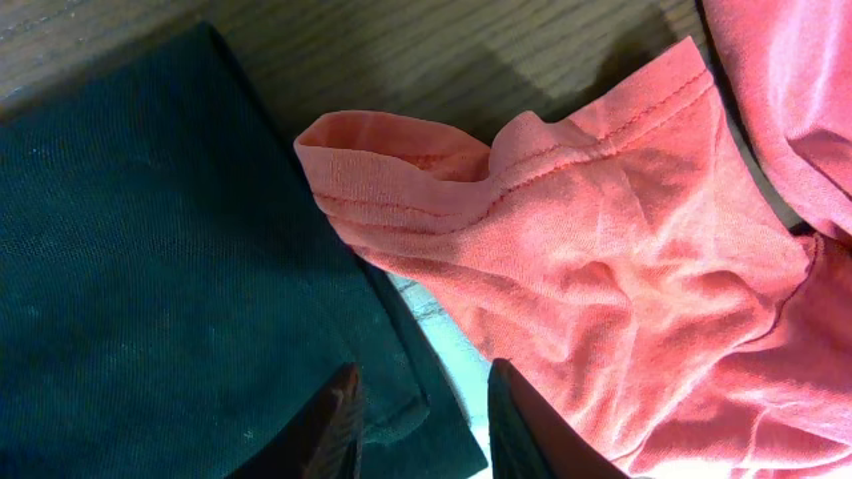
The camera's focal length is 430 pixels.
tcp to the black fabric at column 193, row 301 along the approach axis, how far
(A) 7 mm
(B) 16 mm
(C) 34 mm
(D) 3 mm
C

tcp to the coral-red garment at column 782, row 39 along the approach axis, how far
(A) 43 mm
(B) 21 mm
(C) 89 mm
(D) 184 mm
C

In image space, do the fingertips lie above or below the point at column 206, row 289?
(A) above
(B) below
B

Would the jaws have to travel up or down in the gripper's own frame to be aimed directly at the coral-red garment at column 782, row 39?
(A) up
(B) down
A

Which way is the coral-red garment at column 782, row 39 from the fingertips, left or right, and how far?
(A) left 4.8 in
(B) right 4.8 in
B

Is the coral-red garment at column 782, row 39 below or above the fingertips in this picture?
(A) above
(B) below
A

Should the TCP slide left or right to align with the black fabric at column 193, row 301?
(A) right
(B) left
B

